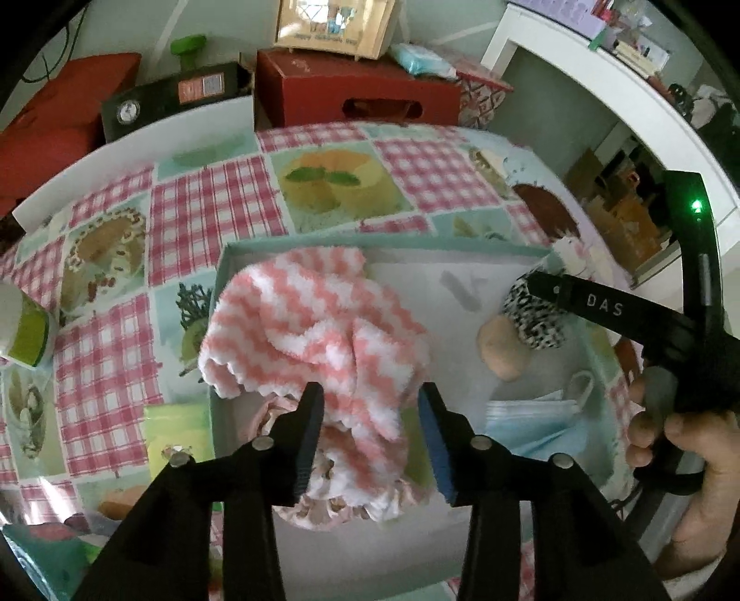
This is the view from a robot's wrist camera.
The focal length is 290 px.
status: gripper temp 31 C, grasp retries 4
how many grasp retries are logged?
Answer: 4 grasp retries are logged.
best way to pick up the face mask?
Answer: Pinch it lightly by a fold or edge and lift slowly, so the ear loops don't get pulled or snagged.
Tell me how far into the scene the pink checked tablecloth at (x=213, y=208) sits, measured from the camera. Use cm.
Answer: Approximately 20.9 cm.
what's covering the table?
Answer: A tablecloth with pink-and-white checks and food pictures.
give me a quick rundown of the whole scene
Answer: A shallow box with a teal rim sits on a table, holding a fluffy pink-and-white cloth, a blue face mask, a rounded beige item and a black-and-white fuzzy item. Black gripper jaws are in the foreground, and a hand holds a black device marked DAS on the right. Behind the box are red boxes, a black box and a framed item.
